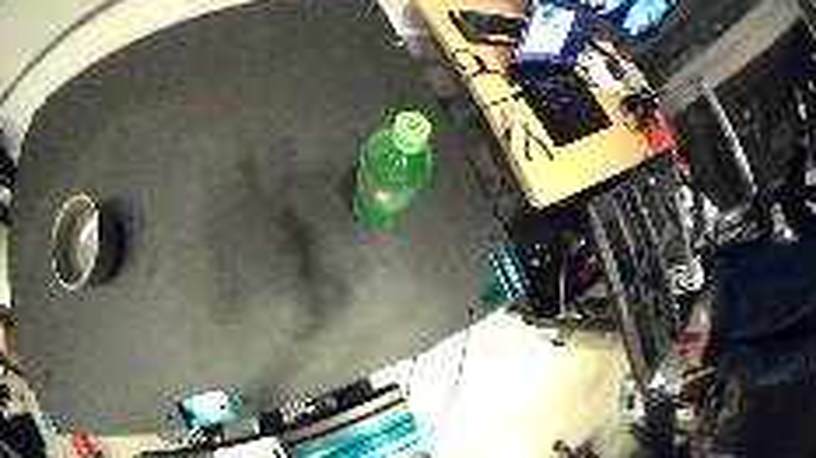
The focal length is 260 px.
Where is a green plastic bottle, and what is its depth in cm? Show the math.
Pixel: (393, 166)
Endpoints: (358, 169), (432, 169)
Apparent size = 432 - 358 = 74 px
Real size: about 7.2 cm
Distance from the camera = focal length * real size / apparent size = 260 * 7.2 / 74 = 25.3 cm
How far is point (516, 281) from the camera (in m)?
0.448
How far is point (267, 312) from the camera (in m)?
0.335
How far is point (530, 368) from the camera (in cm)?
123.9
